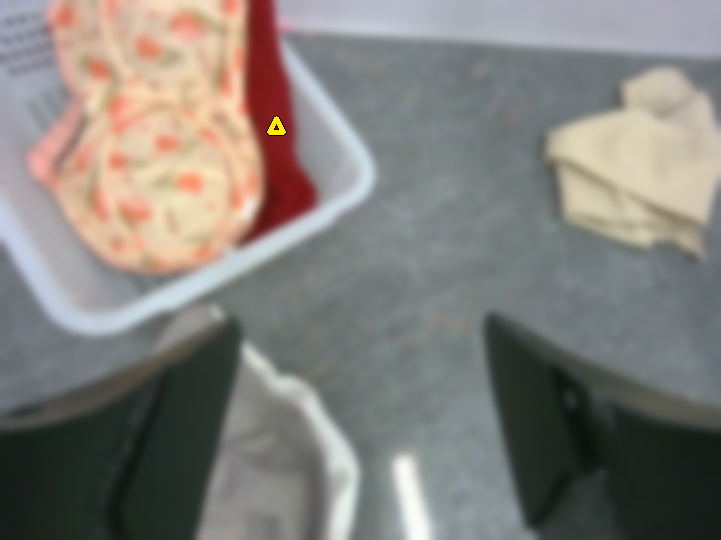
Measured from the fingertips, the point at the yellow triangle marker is 30.6 cm away.
